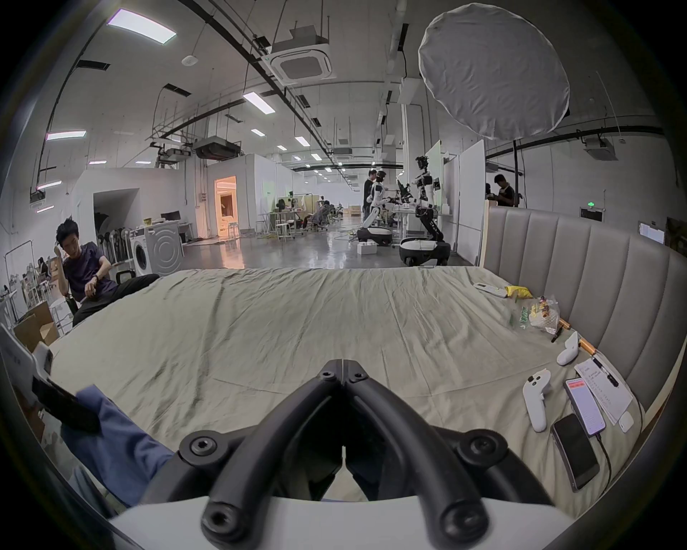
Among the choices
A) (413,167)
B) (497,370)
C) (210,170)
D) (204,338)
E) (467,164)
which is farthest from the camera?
(210,170)

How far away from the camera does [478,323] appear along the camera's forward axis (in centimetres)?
49.3

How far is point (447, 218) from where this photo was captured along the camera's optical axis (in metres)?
3.48

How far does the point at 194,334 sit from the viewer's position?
459 millimetres

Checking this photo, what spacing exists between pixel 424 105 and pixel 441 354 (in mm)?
7033

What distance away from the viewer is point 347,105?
5349mm

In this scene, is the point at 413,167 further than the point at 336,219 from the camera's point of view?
No

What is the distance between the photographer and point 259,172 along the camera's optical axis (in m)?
6.31

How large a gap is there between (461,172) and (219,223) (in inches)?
298.83

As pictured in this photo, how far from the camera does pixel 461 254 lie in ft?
9.69

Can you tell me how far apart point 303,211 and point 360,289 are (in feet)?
20.07

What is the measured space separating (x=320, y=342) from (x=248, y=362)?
174mm

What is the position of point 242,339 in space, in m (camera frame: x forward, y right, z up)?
(0.464, -0.260, -0.165)

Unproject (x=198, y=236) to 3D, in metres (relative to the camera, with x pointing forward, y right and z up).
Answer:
(6.006, -5.223, 1.383)

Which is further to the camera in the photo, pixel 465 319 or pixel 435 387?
pixel 465 319

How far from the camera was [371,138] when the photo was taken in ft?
21.93

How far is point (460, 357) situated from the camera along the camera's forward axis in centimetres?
38.5

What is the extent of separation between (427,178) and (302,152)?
6360 mm

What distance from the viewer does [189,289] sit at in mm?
785

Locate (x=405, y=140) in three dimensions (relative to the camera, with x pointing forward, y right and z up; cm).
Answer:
(497.2, 180.7, 397.5)

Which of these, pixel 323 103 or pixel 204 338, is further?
pixel 323 103

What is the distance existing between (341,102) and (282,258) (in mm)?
5798

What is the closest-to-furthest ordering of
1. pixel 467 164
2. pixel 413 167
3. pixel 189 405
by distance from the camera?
pixel 189 405, pixel 467 164, pixel 413 167
